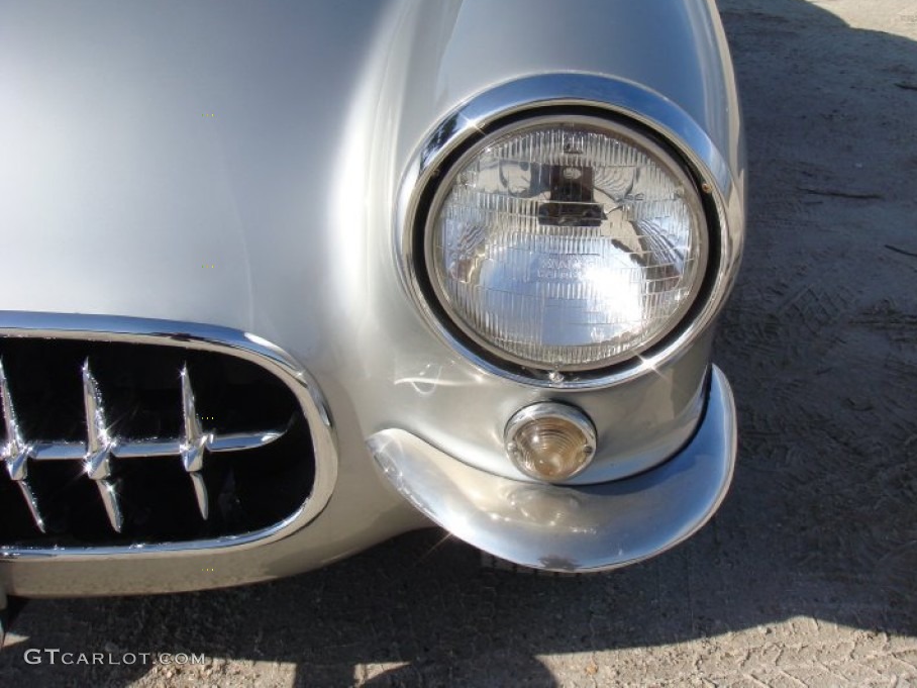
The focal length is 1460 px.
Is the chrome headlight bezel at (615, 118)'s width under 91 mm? no
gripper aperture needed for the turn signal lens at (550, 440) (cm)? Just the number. 5.9
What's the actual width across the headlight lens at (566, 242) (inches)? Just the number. 7.0
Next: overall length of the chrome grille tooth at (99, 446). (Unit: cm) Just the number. 11.5
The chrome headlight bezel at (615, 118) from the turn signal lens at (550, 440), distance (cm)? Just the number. 21.8
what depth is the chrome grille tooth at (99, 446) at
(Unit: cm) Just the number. 96.0
